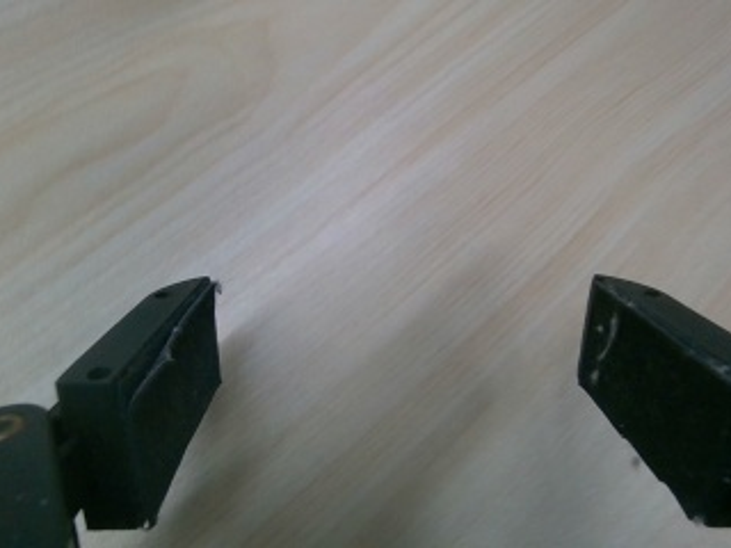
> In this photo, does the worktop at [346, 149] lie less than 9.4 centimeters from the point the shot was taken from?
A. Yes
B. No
B
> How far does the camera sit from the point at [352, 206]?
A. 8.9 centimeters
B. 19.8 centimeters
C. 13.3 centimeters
C
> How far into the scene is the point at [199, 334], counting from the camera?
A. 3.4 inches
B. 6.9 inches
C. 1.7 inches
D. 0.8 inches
A
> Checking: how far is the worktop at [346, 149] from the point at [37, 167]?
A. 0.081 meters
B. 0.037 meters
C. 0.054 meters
A
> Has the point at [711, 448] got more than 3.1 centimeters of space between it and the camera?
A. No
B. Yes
B
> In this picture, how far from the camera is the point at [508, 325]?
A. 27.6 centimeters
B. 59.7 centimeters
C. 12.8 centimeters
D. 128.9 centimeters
C
